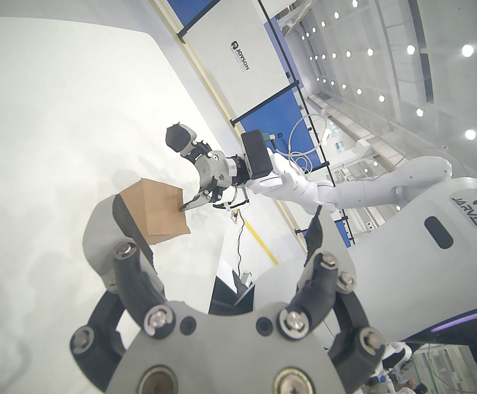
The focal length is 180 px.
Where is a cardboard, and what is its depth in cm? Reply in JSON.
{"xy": [153, 203], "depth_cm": 25.6}
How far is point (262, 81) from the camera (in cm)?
256.2
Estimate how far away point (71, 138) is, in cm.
24.9
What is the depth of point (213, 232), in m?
0.500
